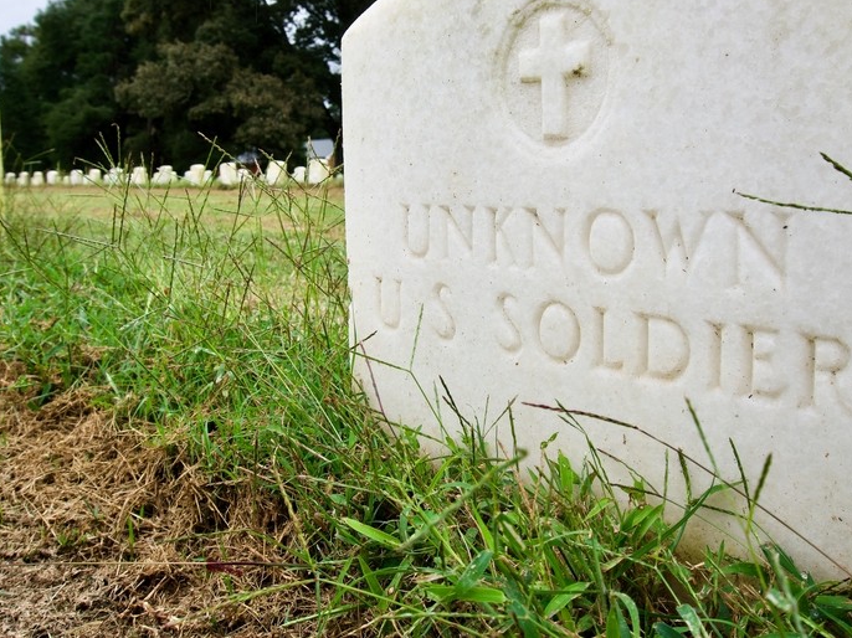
(1) is the spot at pixel (845,51) more distant from the lens than the carved cross
Return a boolean.
Solution: False
(2) The white grave marker at (646,166) is how far from the camera? Tell me briefly.
Solution: 500mm, roughly.
(3) i need the depth for the unknown inscription at (606,288)
Tell me briefly.
Solution: About 519mm from the camera.
(4) Guess how far the spot at pixel (788,437) is from the lens. Answer in a sentence.
Solution: The depth is 470mm.
